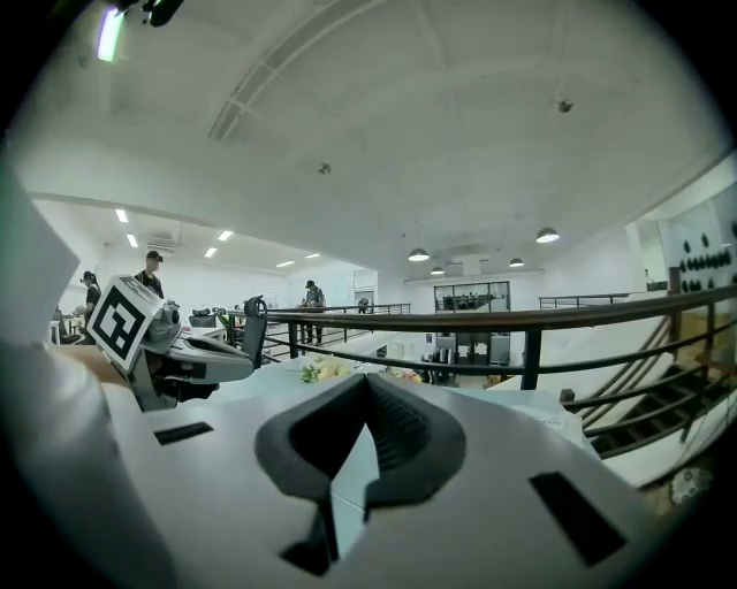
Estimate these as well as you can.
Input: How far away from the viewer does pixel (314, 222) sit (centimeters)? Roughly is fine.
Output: It's roughly 307cm from the lens.
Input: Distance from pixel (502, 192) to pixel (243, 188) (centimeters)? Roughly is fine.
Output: Best guess: 462cm.
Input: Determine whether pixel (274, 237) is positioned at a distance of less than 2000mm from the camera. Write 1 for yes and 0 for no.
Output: 0
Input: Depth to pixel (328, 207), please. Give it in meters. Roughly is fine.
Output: Looks like 2.99m.
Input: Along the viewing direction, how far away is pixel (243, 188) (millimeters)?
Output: It's about 1975mm away.
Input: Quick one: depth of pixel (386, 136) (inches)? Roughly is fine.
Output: Around 81in.
